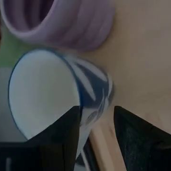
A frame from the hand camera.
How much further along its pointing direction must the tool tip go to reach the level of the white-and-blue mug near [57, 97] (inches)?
Roughly 1.0 inches
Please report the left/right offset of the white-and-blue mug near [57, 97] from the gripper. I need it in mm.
35 millimetres to the left
